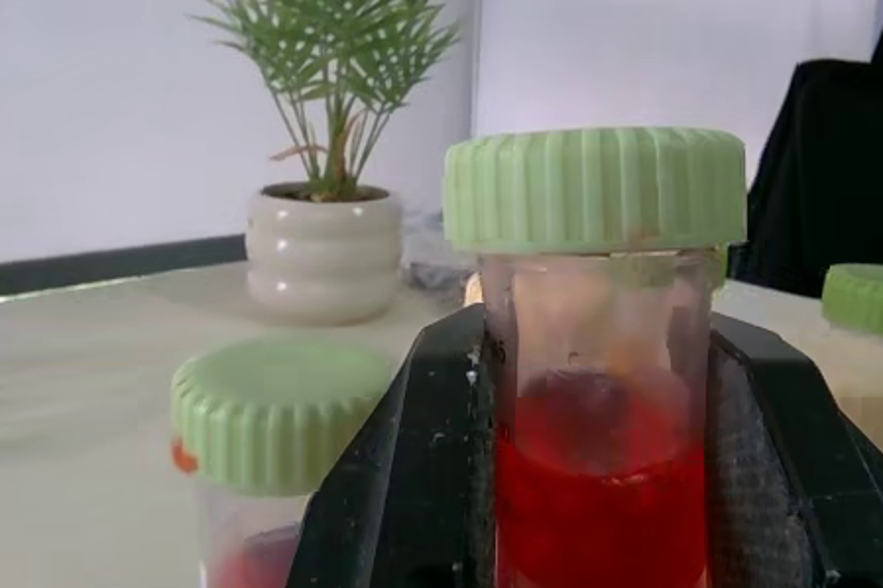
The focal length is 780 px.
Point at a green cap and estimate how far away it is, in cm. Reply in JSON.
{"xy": [596, 191], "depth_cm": 7.3}
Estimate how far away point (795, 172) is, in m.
1.030
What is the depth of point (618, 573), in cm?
8.2
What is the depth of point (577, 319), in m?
0.078
